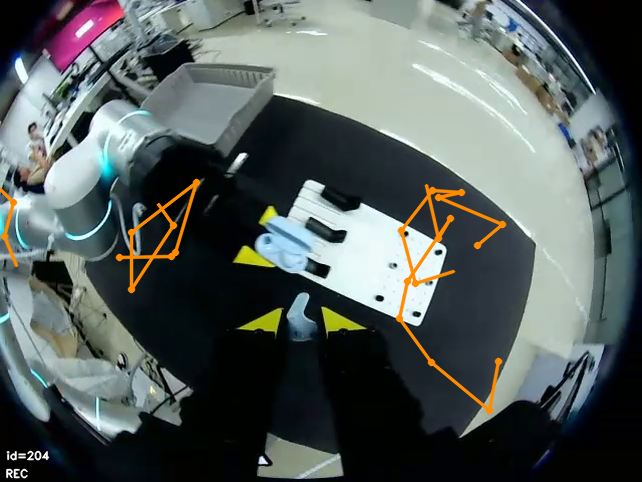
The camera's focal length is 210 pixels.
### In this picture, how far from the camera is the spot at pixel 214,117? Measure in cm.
About 43 centimetres.

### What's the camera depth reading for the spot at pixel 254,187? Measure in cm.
It's roughly 38 centimetres from the lens.

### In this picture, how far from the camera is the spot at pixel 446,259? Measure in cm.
Roughly 34 centimetres from the viewpoint.

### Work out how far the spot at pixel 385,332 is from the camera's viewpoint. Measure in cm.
32 centimetres.

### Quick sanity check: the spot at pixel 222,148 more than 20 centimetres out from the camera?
yes

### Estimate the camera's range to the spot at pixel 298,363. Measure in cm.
Approximately 31 centimetres.

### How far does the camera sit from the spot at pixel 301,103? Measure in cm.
About 42 centimetres.

